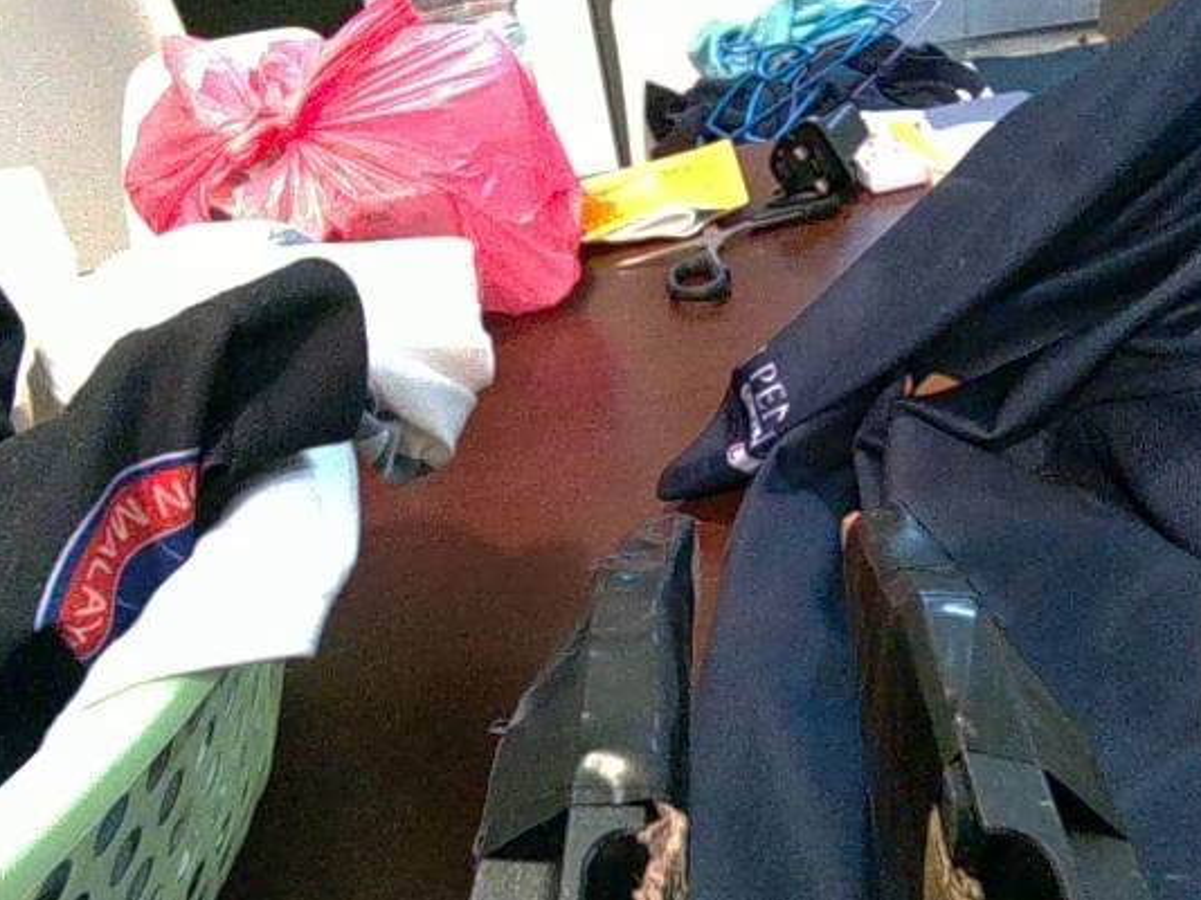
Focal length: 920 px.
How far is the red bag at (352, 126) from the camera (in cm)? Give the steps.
Real span ~ 18.8 cm
Edges: (171, 84), (574, 179)
Apparent span = sqrt((574 - 171)**2 + (179 - 84)**2) = 414 px
Distance from the camera = focal length * real span / apparent span = 920 * 18.8 / 414 = 41.8 cm
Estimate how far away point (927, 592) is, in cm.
8.1
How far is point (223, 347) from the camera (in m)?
0.130
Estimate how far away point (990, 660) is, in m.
0.074
